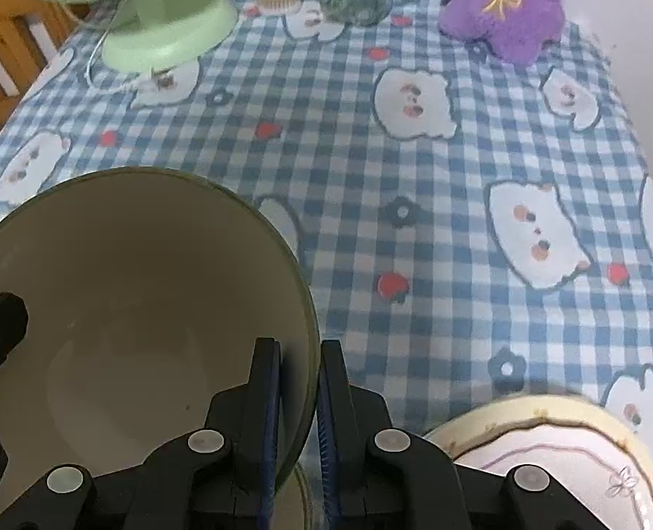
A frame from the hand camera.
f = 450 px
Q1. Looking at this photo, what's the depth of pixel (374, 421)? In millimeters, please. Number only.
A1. 88

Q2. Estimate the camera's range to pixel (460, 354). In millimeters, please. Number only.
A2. 293

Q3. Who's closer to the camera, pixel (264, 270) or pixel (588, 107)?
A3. pixel (264, 270)

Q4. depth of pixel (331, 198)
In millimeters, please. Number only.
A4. 354

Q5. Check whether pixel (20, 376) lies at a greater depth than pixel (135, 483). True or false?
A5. True.

